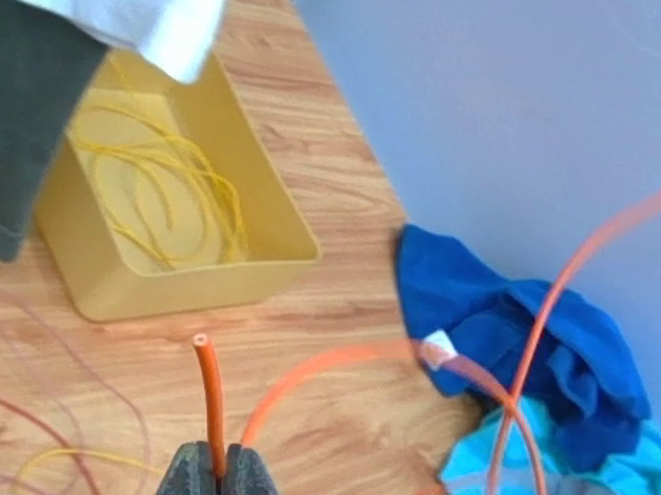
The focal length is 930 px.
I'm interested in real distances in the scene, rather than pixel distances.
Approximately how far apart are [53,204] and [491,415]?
40.3 cm

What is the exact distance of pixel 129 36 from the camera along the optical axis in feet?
1.250

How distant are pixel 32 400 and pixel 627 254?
55.8 cm

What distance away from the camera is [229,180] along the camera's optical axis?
70.9 centimetres

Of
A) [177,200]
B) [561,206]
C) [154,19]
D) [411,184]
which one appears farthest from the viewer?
[411,184]

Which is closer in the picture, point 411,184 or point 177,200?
point 177,200

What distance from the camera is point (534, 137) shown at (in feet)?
2.982

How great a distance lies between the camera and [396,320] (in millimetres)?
796

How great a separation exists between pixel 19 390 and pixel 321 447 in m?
0.229

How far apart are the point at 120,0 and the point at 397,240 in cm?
51.8

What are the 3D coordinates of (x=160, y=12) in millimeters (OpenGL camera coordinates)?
(-63, 85, -345)

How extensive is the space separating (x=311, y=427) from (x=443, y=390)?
17.5cm

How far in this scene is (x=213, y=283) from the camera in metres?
0.595

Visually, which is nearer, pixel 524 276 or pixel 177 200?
pixel 177 200

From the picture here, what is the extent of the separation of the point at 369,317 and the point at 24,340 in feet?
1.076

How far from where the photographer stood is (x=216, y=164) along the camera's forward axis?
715 millimetres

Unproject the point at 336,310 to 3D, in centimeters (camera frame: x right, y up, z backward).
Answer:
(0.2, -5.1, -74.4)

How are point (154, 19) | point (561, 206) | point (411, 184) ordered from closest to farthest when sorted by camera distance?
point (154, 19)
point (561, 206)
point (411, 184)

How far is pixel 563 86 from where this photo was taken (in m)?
0.893

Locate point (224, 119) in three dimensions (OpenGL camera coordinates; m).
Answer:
(-0.082, 0.095, -0.712)

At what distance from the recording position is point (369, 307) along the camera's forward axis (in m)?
0.779

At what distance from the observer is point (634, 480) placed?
0.729 m

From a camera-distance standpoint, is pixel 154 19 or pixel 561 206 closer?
pixel 154 19
